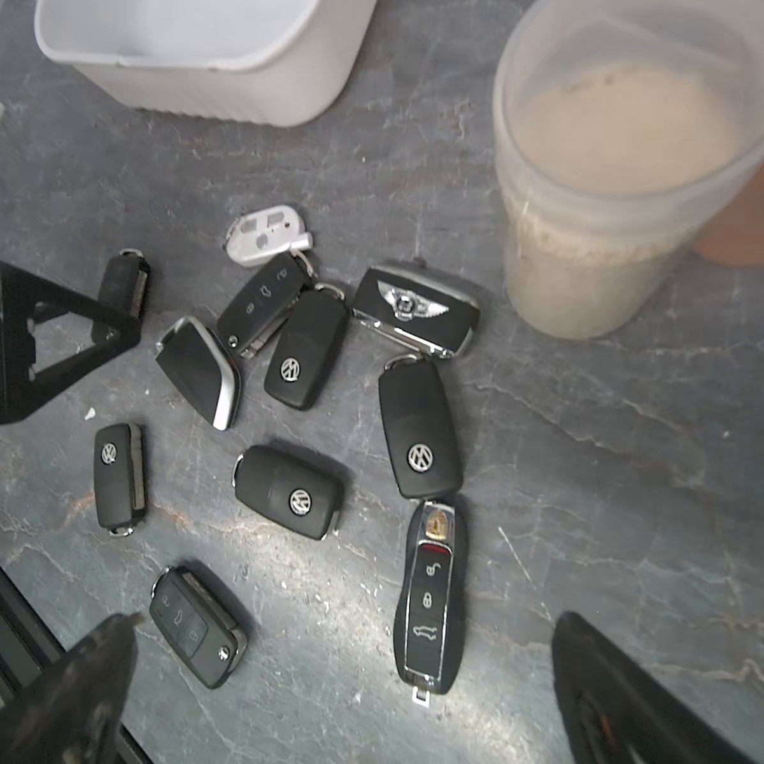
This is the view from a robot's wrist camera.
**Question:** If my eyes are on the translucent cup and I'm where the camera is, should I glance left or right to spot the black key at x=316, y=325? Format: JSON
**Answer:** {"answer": "left"}

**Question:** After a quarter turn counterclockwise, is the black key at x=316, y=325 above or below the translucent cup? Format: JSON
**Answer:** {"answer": "below"}

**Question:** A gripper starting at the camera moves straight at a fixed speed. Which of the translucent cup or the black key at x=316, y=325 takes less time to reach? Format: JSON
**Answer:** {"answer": "the translucent cup"}

